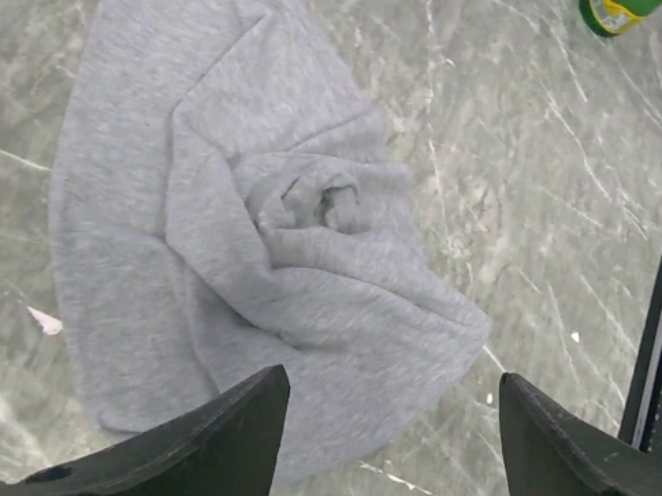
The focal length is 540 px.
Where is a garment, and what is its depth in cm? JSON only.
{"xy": [233, 232], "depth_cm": 28.6}
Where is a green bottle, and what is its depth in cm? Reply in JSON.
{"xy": [610, 8], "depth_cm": 52.6}
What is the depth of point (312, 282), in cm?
28.1
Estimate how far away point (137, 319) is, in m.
0.317
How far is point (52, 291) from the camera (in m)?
0.303
